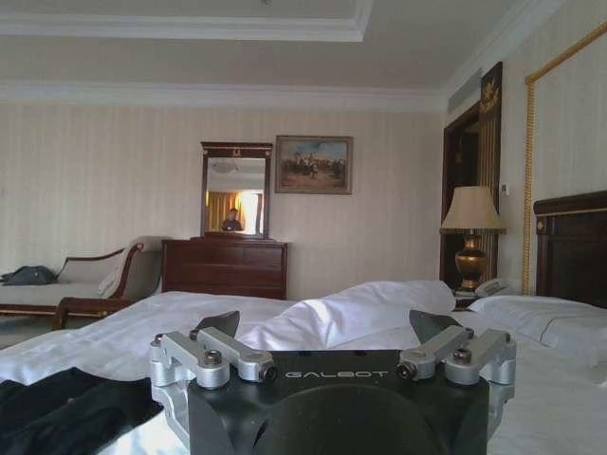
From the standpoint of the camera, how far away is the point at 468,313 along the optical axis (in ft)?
6.225

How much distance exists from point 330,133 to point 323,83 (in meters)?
0.489

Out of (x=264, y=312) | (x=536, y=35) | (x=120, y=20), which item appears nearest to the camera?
(x=264, y=312)

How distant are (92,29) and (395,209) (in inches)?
122.02

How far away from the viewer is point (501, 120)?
268.1 centimetres

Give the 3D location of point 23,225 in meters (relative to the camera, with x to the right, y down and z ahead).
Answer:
(-2.970, -0.076, 3.917)

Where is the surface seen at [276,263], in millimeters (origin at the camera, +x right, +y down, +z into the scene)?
(-260, 281, 3432)

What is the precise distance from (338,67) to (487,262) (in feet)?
6.944

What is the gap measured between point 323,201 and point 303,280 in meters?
0.842

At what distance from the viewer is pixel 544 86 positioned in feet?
7.136

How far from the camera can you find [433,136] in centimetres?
387.4

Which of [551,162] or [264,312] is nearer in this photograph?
[264,312]

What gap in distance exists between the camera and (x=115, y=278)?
128.67 inches

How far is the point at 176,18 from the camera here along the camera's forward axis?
9.469 feet

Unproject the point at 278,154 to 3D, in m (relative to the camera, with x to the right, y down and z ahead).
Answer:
(-0.275, -0.815, 3.891)

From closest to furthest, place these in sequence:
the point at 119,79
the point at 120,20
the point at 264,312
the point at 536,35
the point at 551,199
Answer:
the point at 264,312 < the point at 551,199 < the point at 536,35 < the point at 120,20 < the point at 119,79

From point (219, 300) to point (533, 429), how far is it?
133.2cm

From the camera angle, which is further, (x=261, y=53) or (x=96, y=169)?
(x=96, y=169)

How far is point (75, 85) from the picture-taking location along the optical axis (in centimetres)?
391.7

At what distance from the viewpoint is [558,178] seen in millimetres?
2026

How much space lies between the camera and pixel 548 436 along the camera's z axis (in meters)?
0.747

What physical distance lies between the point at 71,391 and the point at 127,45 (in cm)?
319.8

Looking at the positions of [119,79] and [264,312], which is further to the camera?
[119,79]
